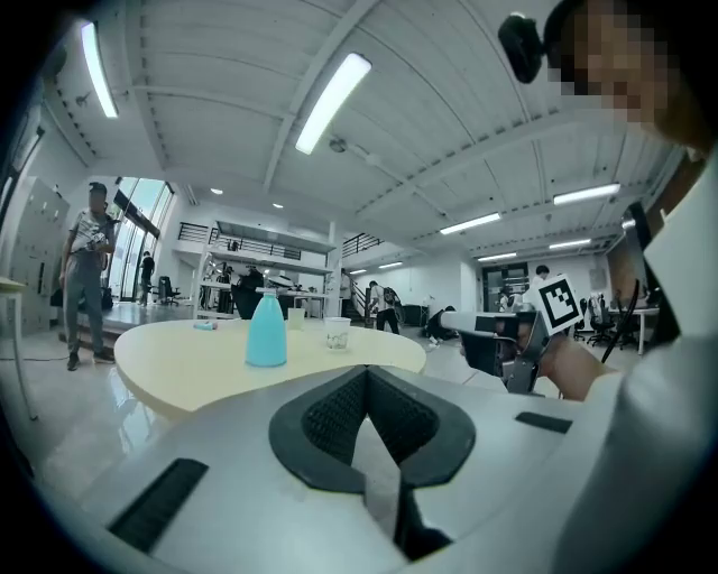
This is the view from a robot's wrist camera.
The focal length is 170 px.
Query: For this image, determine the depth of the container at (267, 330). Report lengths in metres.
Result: 0.291 metres
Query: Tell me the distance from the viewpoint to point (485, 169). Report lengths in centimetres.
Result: 188.6 centimetres
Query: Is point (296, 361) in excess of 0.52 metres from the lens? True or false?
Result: False
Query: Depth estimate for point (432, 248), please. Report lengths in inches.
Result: 202.7 inches
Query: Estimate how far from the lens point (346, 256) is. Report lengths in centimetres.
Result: 609.0 centimetres
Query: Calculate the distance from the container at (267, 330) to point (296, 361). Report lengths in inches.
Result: 3.7 inches
